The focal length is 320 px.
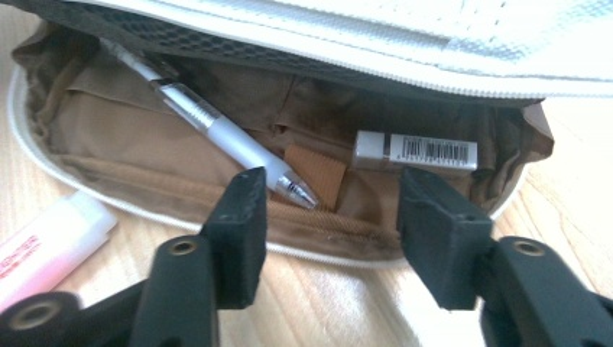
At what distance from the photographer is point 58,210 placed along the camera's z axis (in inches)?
4.67

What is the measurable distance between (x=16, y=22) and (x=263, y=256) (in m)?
0.233

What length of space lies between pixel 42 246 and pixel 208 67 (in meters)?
0.103

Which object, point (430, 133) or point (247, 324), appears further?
point (430, 133)

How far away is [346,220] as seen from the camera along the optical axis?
0.118 meters

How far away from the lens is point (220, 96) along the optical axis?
0.487ft

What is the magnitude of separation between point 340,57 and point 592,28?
0.050m

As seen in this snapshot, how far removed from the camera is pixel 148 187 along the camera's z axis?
0.130m

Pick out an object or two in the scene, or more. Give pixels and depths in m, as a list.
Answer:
- small grey tube (415, 151): 0.116 m
- silver pen (217, 130): 0.132 m

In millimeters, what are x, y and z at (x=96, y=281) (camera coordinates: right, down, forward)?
(-81, 42, 121)

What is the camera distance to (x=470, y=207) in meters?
0.073

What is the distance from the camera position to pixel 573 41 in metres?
0.063

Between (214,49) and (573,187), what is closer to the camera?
(214,49)

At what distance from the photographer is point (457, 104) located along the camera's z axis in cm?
13.8

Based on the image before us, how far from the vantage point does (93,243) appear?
12.0 centimetres

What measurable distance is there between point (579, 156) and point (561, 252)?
1.89 inches

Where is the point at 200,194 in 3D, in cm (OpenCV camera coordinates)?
(-4.3, 0.9, 12.8)

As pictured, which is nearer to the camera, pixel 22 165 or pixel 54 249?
pixel 54 249
